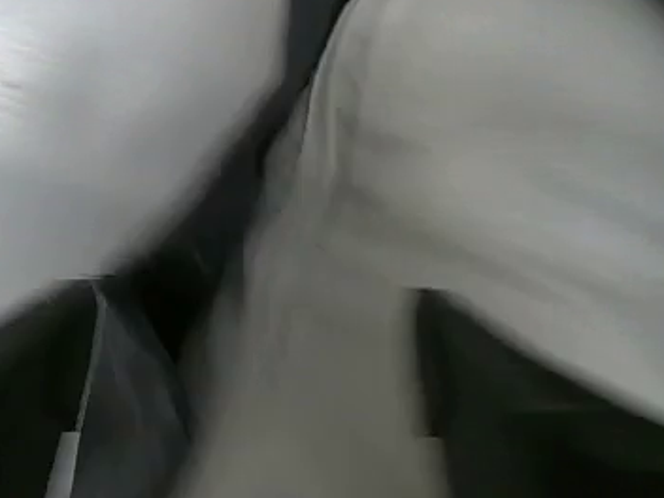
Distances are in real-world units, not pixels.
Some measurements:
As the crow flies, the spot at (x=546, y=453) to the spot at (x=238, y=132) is 26.9 cm.
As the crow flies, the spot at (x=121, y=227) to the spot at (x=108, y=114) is 4.9 cm.
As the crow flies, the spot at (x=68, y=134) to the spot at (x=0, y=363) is 22.8 cm.
